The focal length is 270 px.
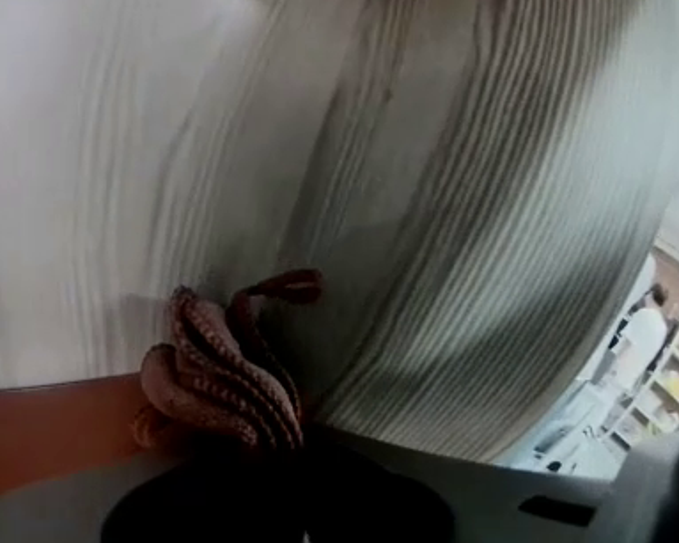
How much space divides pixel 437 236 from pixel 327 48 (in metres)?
0.10

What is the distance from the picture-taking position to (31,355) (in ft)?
0.22

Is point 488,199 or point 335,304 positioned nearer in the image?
point 488,199

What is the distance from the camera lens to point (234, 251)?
0.13 meters

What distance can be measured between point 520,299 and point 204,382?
0.355ft

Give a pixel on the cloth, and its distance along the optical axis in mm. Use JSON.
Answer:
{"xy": [222, 380], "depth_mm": 82}

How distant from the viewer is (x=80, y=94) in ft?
0.18

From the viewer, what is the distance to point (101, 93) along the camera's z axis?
0.06 meters

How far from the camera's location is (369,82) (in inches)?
4.22

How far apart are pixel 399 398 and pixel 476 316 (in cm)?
4.1

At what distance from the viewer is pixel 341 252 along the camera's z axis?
0.379 feet

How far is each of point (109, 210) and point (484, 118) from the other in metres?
0.14

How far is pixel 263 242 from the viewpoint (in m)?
0.13

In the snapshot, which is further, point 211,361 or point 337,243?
point 337,243

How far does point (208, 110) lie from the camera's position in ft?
0.29

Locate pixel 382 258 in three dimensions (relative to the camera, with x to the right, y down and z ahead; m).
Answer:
(0.016, -0.005, 0.104)

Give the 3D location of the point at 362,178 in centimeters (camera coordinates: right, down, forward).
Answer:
(1.0, -3.8, 11.0)
